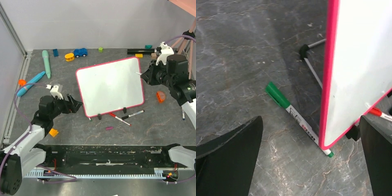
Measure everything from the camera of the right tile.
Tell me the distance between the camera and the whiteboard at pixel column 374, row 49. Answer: 8 inches
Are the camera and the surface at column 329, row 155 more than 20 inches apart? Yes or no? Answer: No
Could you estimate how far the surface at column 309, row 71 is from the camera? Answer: 11 inches
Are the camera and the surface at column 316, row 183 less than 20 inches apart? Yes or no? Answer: Yes
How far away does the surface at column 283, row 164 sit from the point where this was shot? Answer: 9 inches
